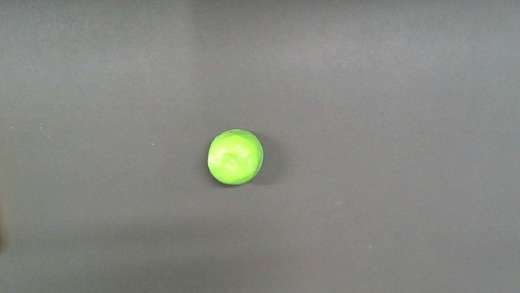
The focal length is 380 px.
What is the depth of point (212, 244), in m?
0.592
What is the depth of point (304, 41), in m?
0.533
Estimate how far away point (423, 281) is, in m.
0.608
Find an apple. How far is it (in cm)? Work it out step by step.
Position in the image: (235, 157)
Endpoints: (207, 157), (263, 157)
Size in the image = 263 - 207 = 56 px
Real size ≈ 7.5 cm
Depth = focal length * real size / size in the image = 380 * 7.5 / 56 = 50.9 cm
